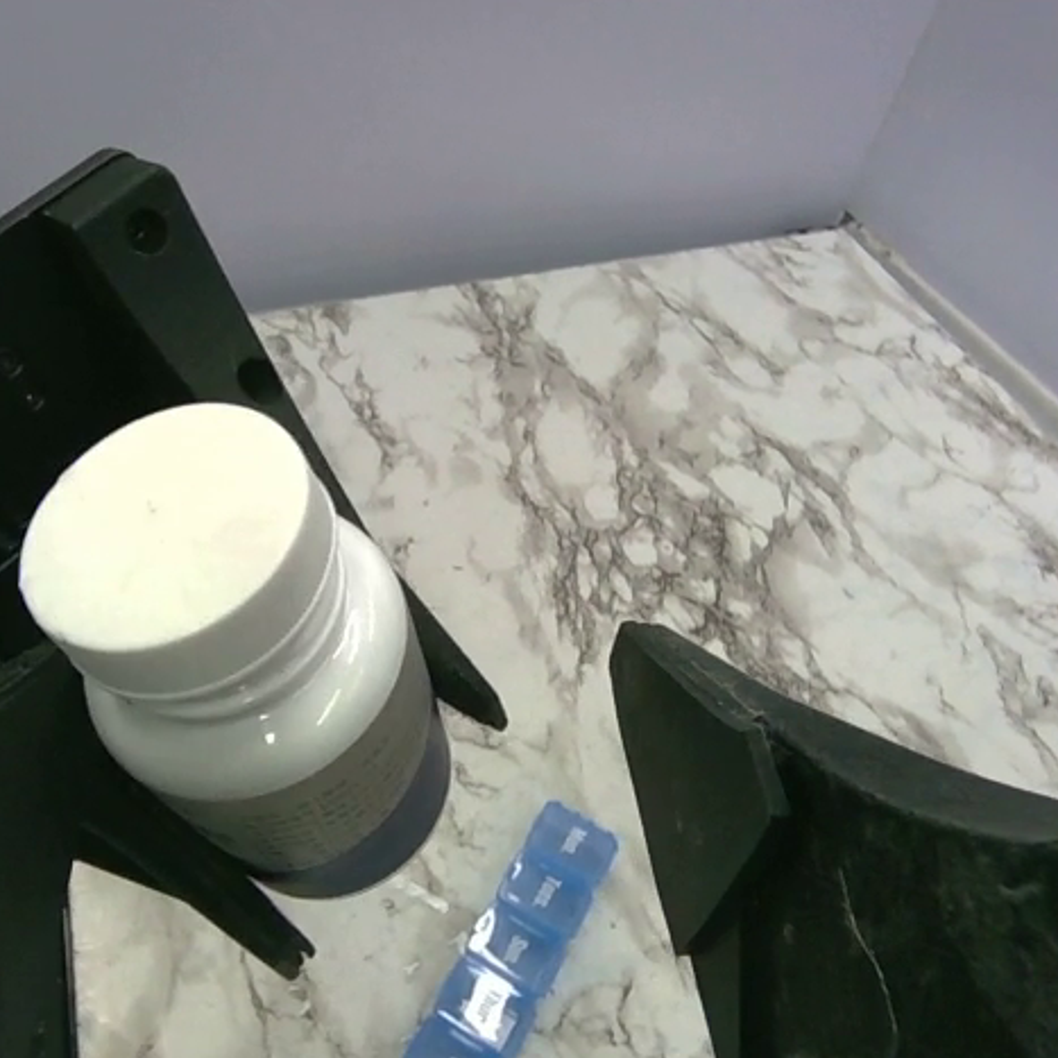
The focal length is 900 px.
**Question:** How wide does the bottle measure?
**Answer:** around 1.9 inches

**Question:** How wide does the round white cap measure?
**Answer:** around 1.5 inches

